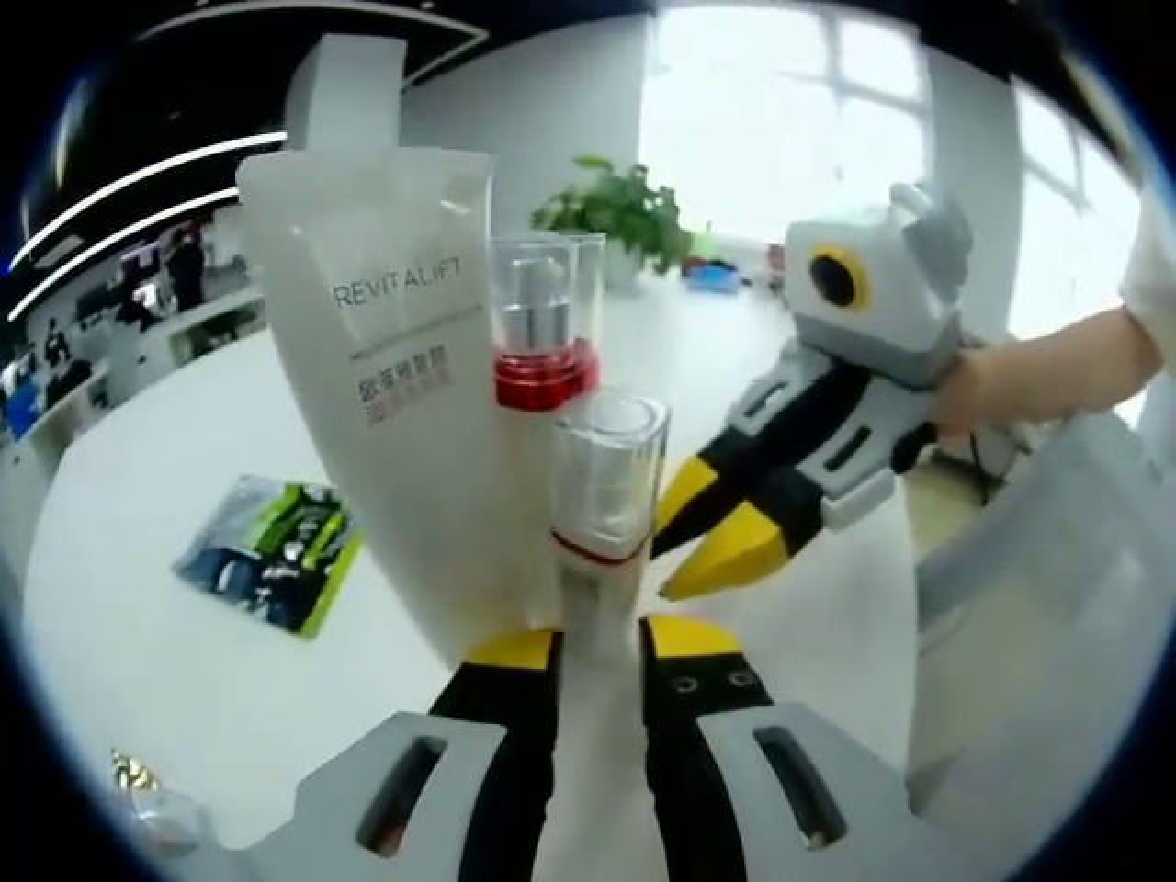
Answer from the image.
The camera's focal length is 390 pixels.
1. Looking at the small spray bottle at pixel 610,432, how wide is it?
Looks like 30 mm.
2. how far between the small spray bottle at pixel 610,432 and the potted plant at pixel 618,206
Straight line: 843 mm.
